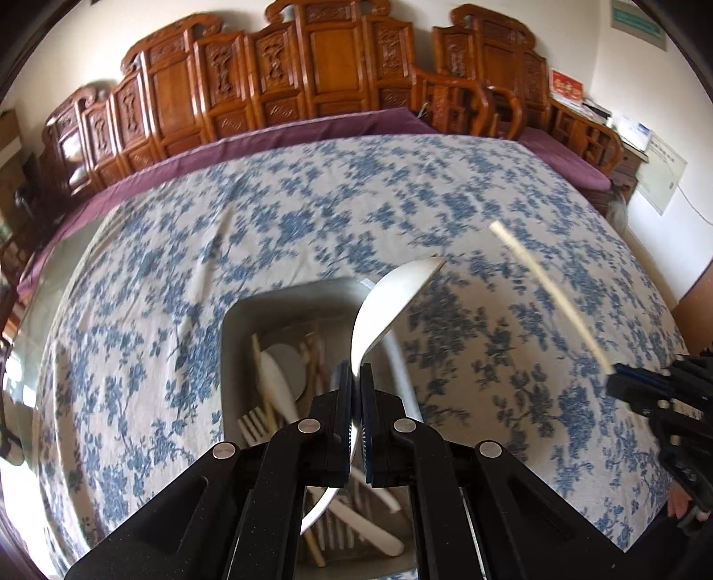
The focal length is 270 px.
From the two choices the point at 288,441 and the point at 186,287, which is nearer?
the point at 288,441

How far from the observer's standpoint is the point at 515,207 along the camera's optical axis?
35.7 centimetres

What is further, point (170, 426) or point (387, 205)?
point (387, 205)

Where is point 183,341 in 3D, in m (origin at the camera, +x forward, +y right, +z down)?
(0.239, -0.177, 0.039)

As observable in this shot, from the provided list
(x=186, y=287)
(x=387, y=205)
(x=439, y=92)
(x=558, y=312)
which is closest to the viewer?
(x=558, y=312)

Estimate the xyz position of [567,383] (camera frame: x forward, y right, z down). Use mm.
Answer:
(200, 206, 78)

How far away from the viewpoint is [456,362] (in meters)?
0.222

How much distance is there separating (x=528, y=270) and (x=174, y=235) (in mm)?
493

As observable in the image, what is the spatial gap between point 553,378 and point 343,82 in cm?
119.6

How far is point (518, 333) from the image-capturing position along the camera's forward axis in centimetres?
23.6

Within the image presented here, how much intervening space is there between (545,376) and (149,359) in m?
0.401

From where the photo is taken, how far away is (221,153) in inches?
30.83

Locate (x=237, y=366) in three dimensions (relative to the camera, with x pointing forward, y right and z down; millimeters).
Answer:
(192, -90, 47)

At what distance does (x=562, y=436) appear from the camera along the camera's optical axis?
0.172m

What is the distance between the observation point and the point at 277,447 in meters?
0.067

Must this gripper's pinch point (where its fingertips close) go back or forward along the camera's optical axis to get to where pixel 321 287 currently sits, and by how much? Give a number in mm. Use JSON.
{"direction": "forward", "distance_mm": 83}

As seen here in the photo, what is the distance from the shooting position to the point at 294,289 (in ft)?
0.689

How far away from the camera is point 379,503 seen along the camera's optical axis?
6.29 inches

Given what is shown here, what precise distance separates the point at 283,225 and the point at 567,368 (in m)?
0.369

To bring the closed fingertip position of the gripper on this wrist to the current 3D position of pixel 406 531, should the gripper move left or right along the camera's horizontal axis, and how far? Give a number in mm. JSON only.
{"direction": "right", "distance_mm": 37}

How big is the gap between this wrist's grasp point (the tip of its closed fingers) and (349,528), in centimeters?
11.5

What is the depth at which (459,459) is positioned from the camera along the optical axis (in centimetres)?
6.9

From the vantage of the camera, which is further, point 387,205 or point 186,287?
point 387,205

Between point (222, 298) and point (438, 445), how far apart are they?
266 mm

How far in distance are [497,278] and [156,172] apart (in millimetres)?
1199

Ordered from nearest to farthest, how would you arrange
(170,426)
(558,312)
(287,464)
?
1. (287,464)
2. (170,426)
3. (558,312)

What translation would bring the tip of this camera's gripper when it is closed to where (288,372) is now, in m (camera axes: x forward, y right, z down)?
(0.078, -0.053, 0.020)
